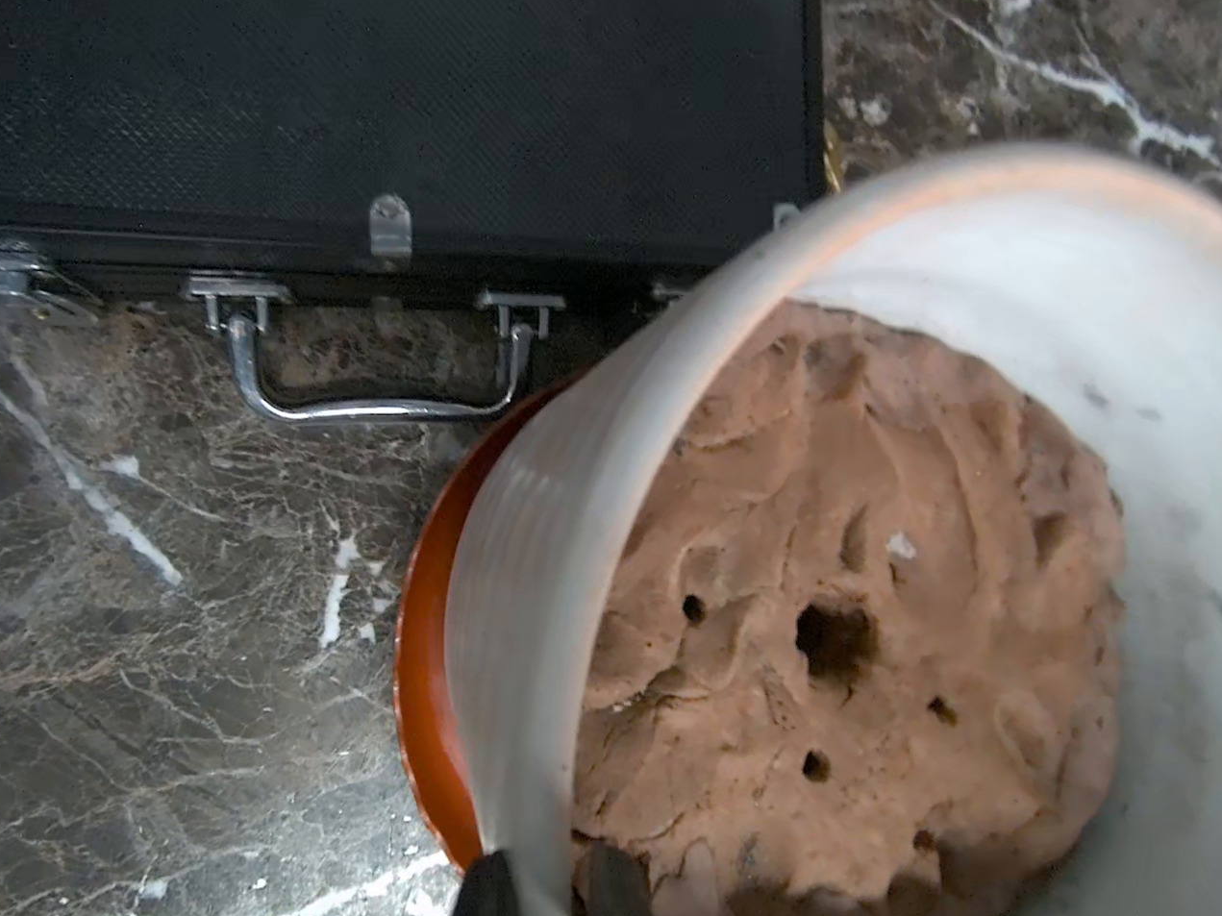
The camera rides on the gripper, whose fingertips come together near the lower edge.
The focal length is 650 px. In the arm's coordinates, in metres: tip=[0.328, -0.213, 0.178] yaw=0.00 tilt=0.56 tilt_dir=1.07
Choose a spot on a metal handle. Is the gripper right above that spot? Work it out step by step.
Metal handle: pixel (239, 331)
Where the gripper would land: (554, 882)
Gap right in the picture ≈ -0.068 m
Gap up in the picture ≈ 0.113 m
Picture right, in the arm's axes = (cos(yaw), sin(yaw)) = (cos(0.00), sin(0.00)) = (1.000, 0.000)
Picture up, in the arm's axes = (-sin(yaw), cos(yaw)) = (0.000, 1.000)
Move = gap right × picture right + gap up × picture up = -0.068 × (1.000, 0.000) + 0.113 × (0.000, 1.000) = (-0.068, 0.113) m
Target = tip + move = (0.328, -0.213) + (-0.068, 0.113) = (0.260, -0.100) m
Distance to move = √((-0.068)² + 0.113²) = 0.132 m
Lined up (within 0.02 m)? 0.132 ≥ 0.02, so no
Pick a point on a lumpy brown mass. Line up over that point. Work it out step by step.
Lumpy brown mass: pixel (849, 731)
Where the gripper would land: (554, 882)
Gap right in the picture ≈ 0.065 m
Gap up in the picture ≈ 0.011 m
Picture right, in the arm's axes = (cos(yaw), sin(yaw)) = (cos(0.00), sin(0.00)) = (1.000, 0.000)
Picture up, in the arm's axes = (-sin(yaw), cos(yaw)) = (0.000, 1.000)
Move = gap right × picture right + gap up × picture up = 0.065 × (1.000, 0.000) + 0.011 × (0.000, 1.000) = (0.065, 0.011) m
Target = tip + move = (0.328, -0.213) + (0.065, 0.011) = (0.393, -0.202) m
Distance to move = √(0.065² + 0.011²) = 0.066 m
Already lined up (within 0.02 m)? 0.066 ≥ 0.02, so no
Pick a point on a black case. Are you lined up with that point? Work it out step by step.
Black case: pixel (150, 122)
Where the gripper would land: (554, 882)
Gap right in the picture ≈ -0.081 m
Gap up in the picture ≈ 0.149 m
Picture right, in the arm's axes = (cos(yaw), sin(yaw)) = (cos(0.00), sin(0.00)) = (1.000, 0.000)
Picture up, in the arm's axes = (-sin(yaw), cos(yaw)) = (0.000, 1.000)
Move = gap right × picture right + gap up × picture up = -0.081 × (1.000, 0.000) + 0.149 × (0.000, 1.000) = (-0.081, 0.149) m
Target = tip + move = (0.328, -0.213) + (-0.081, 0.149) = (0.247, -0.064) m
Distance to move = √((-0.081)² + 0.149²) = 0.170 m
Lined up (within 0.02 m)? 0.170 ≥ 0.02, so no
